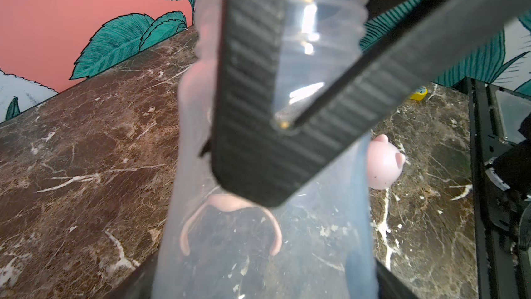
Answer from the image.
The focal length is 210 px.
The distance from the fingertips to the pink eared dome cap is 27.9cm.
